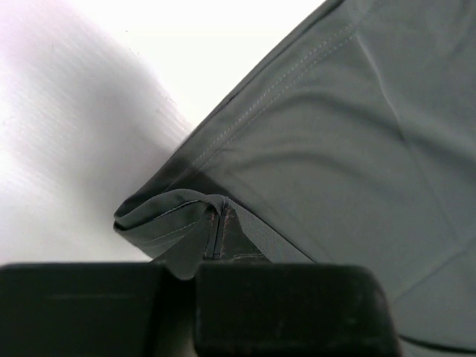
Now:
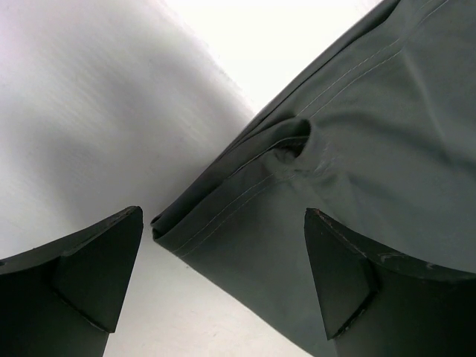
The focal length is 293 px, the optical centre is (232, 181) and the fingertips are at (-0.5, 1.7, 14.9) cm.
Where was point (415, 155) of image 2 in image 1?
[372, 131]
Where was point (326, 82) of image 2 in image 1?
[290, 63]
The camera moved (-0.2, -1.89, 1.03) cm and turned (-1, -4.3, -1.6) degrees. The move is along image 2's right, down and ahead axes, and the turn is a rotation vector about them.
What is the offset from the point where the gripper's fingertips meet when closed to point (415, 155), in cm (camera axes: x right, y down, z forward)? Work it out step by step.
Same point in image 1: (372, 131)
Lens distortion: small
Corrected for the turn = (372, 131) rotated by (1, 4.3, 1.6) degrees = (402, 128)
Disparity in y = 128 − 155 = -27 px
Pixels from centre = 128 − 181 = -53 px
Depth = (focal length × move down − pixels from centre × move ahead) / disparity = (293 × (-1.89) − (-53) × 1.03) / (-27) = (-553.77 − (-54.59)) / (-27) = -499.18 / (-27) = 18.5 cm
Right of the camera ≈ 11.7 cm
Down from the camera ≈ -1.7 cm
Offset = (right, down, depth) − fingertips = (11.7, -1.7, 18.5) − (-0.5, 1.7, 14.9) = (12.2, -3.4, 3.6) cm
Between the fingers? no
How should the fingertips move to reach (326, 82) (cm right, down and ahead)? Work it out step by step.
Same point in image 1: (290, 63)
Lens distortion: small
Corrected for the turn = (290, 63) rotated by (1, 4.3, 1.6) degrees = (317, 57)
Disparity in y = 57 − 82 = -25 px
Pixels from centre = 57 − 181 = -124 px
Depth = (focal length × move down − pixels from centre × move ahead) / disparity = (293 × (-1.89) − (-124) × 1.03) / (-25) = (-553.77 − (-127.72)) / (-25) = -426.05 / (-25) = 17.0 cm
Right of the camera = (x − centre x) × depth / focal length = (326 − 232) × 17.0 / 293 = 5.5 cm
Down from the camera = (y − centre y) × depth / focal length = (82 − 181) × 17.0 / 293 = -5.7 cm
Offset = (right, down, depth) − fingertips = (5.5, -5.7, 17.0) − (-0.5, 1.7, 14.9) = (6.0, -7.4, 2.1) cm
Between the fingers? no
